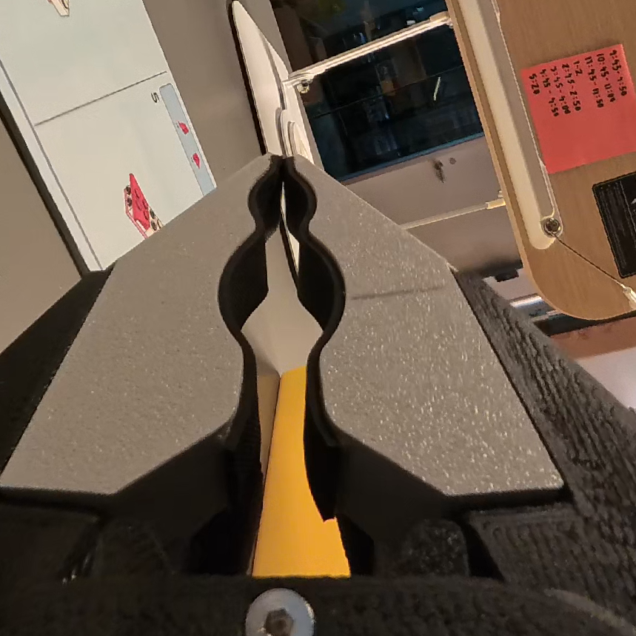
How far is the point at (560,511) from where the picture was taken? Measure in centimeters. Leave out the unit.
6.9
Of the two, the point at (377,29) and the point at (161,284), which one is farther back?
point at (377,29)
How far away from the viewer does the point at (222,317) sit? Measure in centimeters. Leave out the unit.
8.9
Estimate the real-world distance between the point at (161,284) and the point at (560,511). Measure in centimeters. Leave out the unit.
6.1
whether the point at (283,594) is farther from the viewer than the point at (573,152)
No.
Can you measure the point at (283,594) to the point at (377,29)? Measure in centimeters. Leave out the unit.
465.7
